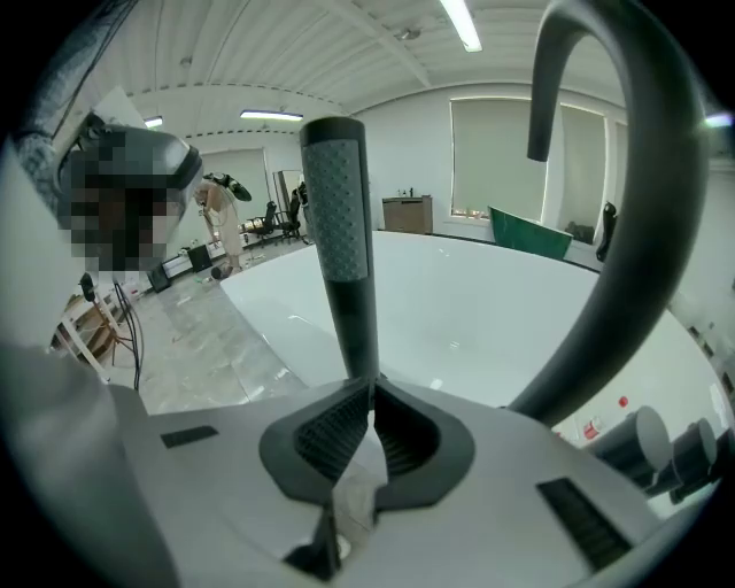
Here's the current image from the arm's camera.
front-most of the spot at pixel column 249, row 260, the spot at pixel column 482, row 279: spot at pixel column 482, row 279
greater camera distance (the spot at pixel column 265, row 241, the spot at pixel column 386, row 206): spot at pixel column 265, row 241
Euclidean distance the spot at pixel column 386, row 206 to the spot at pixel column 482, row 279 (m): 2.9
